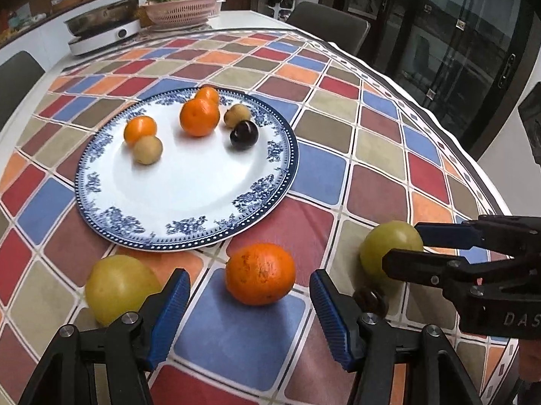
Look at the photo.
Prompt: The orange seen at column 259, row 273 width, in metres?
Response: about 0.039 m

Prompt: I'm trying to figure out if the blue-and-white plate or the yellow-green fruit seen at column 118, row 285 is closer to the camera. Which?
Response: the yellow-green fruit

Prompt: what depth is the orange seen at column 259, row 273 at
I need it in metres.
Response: about 0.118 m

